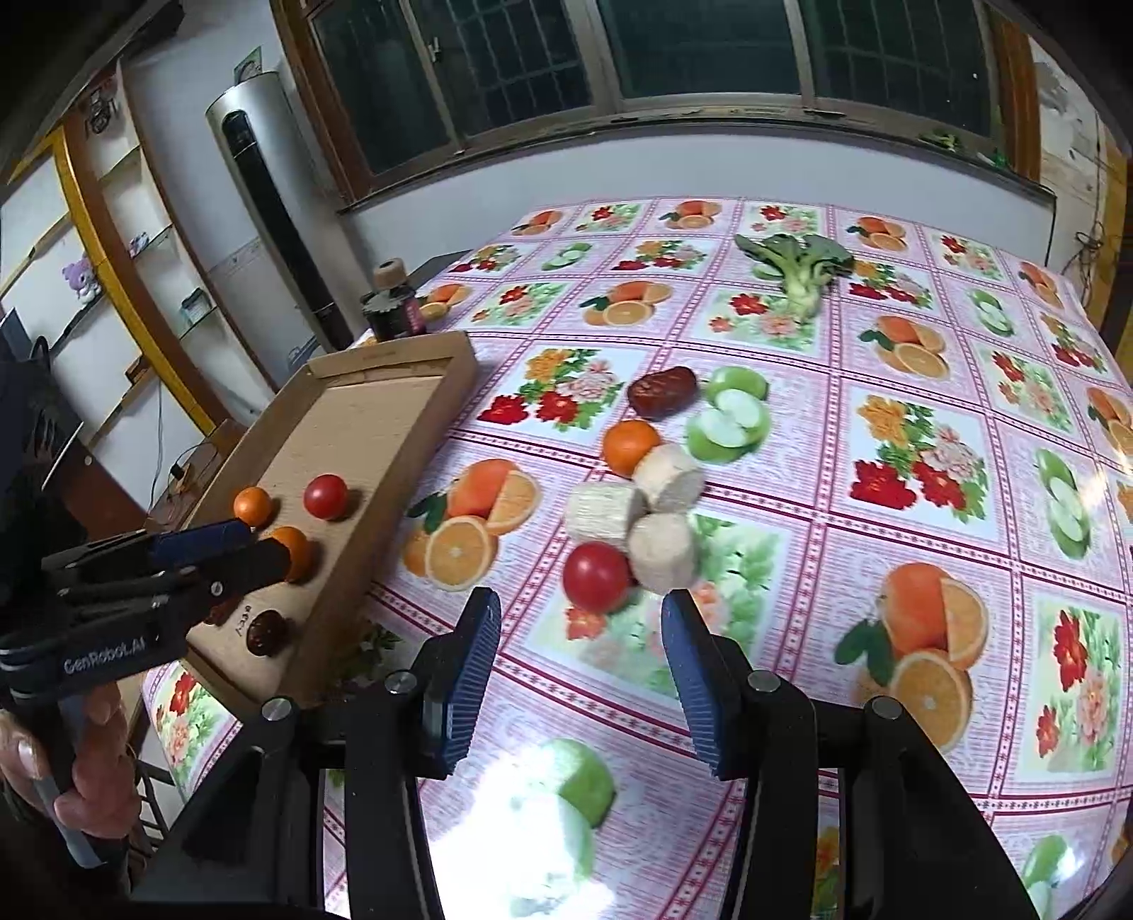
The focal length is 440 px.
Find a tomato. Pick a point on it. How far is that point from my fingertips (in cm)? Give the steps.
Where the fingertips would meet: at (581, 607), depth ≈ 12.9 cm
Tomato: at (595, 573), depth ≈ 17.3 cm
Ahead = object depth - fingertip depth = 17.3 - 12.9 = 4.4 cm
Right of the fingertips ≈ 0.6 cm
Down from the fingertips ≈ -0.2 cm
Distance = sqrt(ahead^2 + right^2 + down^2) = sqrt(4.4^2 + 0.6^2 + (-0.2)^2) = 4.4 cm
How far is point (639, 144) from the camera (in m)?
0.992
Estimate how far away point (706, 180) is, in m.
1.001
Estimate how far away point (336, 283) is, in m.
1.595
